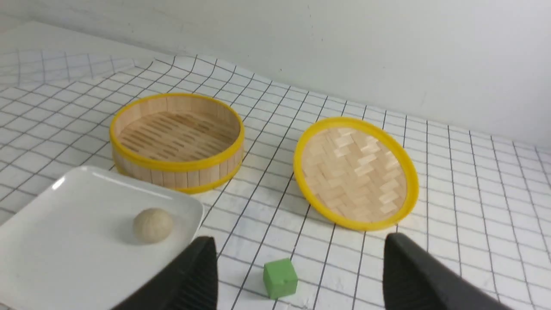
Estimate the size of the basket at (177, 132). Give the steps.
Actual size ≈ 22.1 cm
Edge pixels: (110, 125), (242, 155)
Size in the image = √((242 - 110)² + (155 - 125)²) = 135 px
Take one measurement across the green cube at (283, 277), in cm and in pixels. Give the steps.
Actual size ≈ 4.2 cm
Edge pixels: (264, 282), (296, 274)
Size in the image = √((296 - 264)² + (282 - 274)²) = 33 px
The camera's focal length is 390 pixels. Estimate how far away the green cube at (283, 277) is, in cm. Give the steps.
Distance = focal length × actual size / size in the image = 390 × 4.2 / 33 = 49.6 cm
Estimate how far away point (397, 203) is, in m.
0.66
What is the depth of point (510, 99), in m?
0.82
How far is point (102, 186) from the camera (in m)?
0.61
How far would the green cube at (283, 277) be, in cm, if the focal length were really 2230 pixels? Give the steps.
Distance = focal length × actual size / size in the image = 2230 × 4.2 / 33 = 283.8 cm
